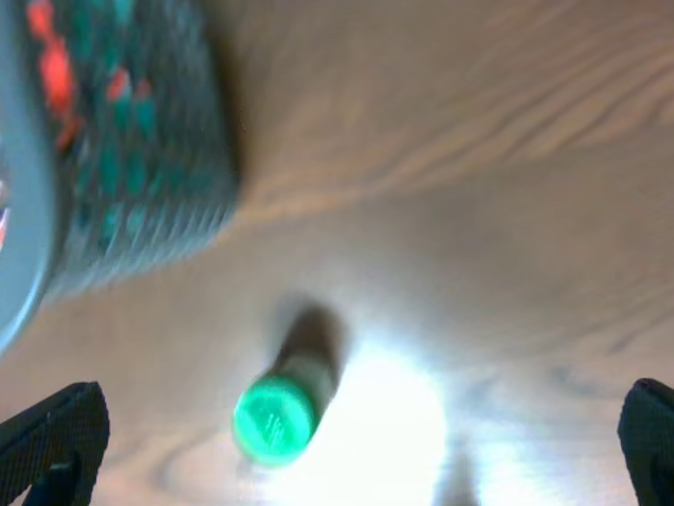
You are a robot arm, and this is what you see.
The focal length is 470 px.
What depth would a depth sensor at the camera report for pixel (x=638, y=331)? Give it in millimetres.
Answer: 377 millimetres.
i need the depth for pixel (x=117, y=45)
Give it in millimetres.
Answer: 269 millimetres.
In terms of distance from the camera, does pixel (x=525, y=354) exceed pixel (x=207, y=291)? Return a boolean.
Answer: False
